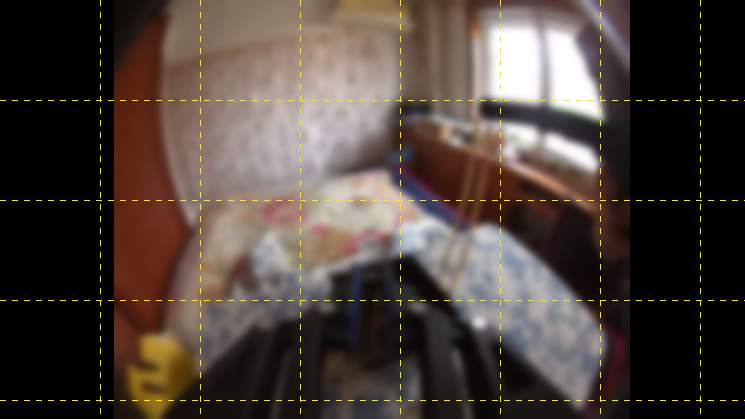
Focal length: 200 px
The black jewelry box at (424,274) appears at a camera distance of 27 cm.
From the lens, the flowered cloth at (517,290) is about 28 cm away.
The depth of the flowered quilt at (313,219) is 98 cm.
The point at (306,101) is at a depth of 159 cm.
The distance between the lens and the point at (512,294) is 27 cm.
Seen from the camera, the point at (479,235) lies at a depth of 42 cm.
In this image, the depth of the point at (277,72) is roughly 130 cm.
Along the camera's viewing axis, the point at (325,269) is 68 cm out.
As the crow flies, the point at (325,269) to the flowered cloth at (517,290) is 60 cm.
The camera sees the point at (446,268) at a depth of 34 cm.
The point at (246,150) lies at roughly 155 cm from the camera.
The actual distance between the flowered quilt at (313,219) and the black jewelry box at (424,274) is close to 80 cm.
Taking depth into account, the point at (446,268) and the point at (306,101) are 191 cm apart.
